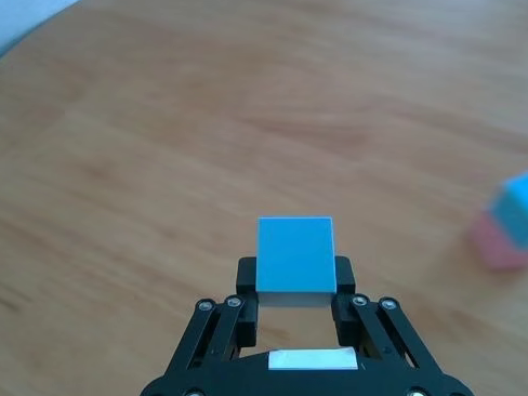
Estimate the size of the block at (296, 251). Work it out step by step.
True size ≈ 3.4 cm
Endpoints: (296, 216), (296, 305)
Size in pixels = 305 − 216 = 89 px
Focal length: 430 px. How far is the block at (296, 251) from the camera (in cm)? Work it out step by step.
Depth = focal length × true size ÷ size in pixels = 430 × 3.4 ÷ 89 = 16.4 cm
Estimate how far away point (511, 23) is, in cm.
39.8
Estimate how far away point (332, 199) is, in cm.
29.6
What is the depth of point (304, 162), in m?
0.316
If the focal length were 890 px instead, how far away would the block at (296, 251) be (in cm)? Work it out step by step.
Depth = focal length × true size ÷ size in pixels = 890 × 3.4 ÷ 89 = 34.0 cm
